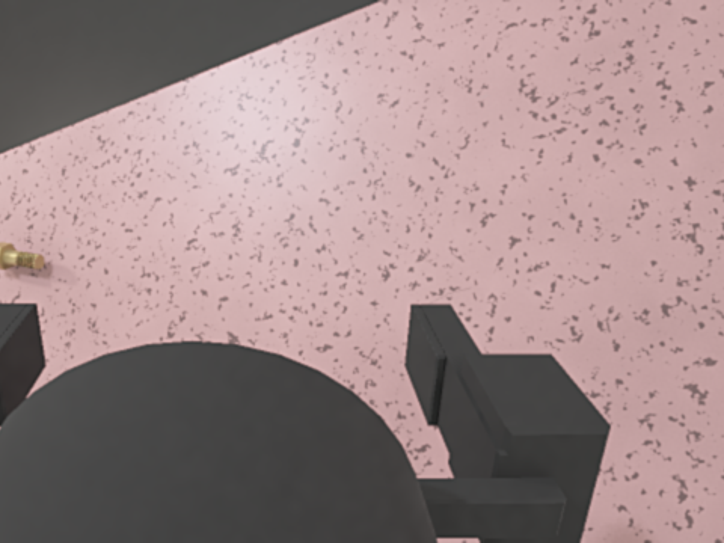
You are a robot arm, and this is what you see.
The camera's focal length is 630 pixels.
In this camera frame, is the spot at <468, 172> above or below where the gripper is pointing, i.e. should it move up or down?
Up.
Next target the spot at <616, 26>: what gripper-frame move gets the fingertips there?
Right 15.1 cm, up 7.1 cm, forward 12.5 cm.
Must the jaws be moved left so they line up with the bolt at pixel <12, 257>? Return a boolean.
True
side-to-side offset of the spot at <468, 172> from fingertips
Right 9.5 cm.
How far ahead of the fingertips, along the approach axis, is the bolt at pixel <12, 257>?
15.7 cm.
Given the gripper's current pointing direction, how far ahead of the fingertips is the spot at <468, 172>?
11.2 cm.
